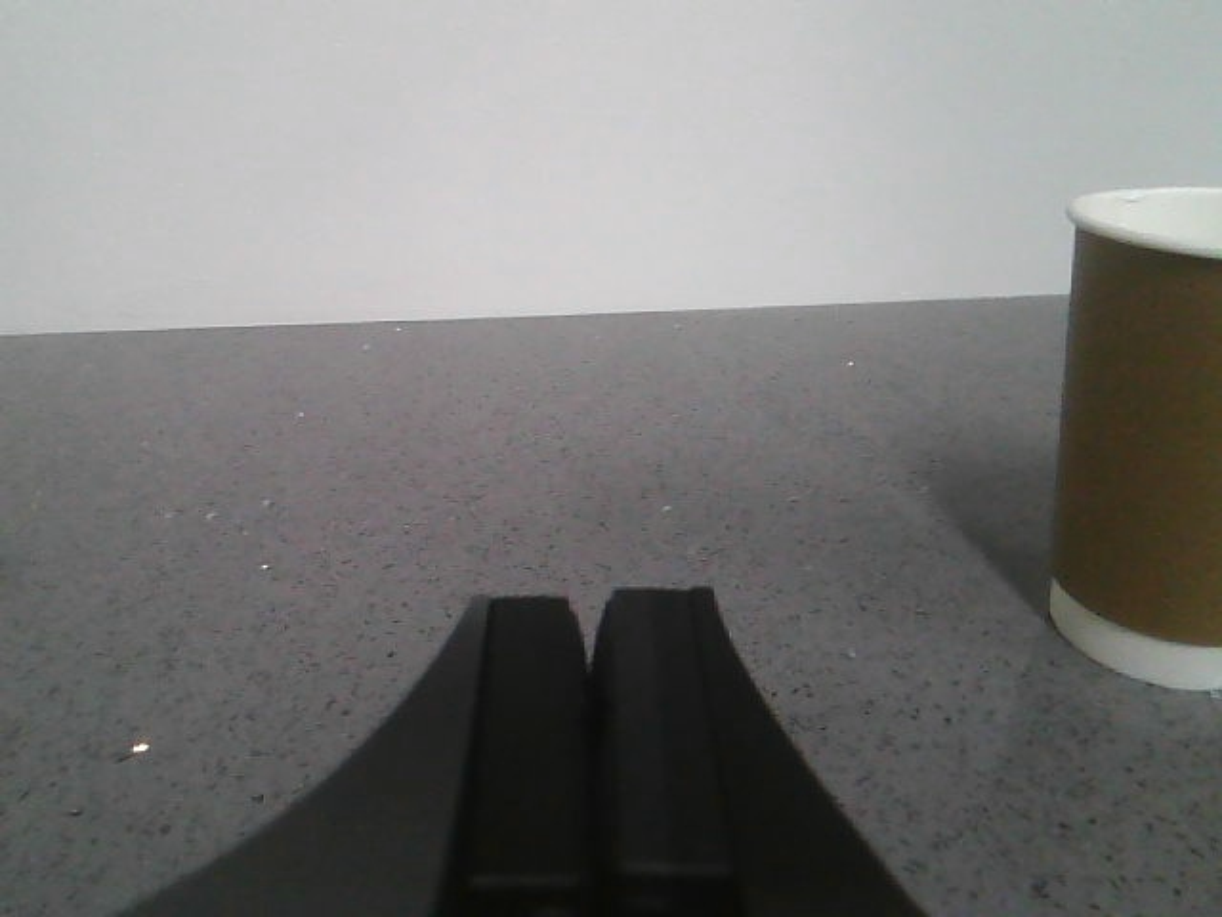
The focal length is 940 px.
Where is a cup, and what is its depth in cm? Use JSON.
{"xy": [1135, 602], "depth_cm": 28.1}
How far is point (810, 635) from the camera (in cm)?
31.2
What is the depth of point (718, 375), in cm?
53.7
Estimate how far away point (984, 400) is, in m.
0.494
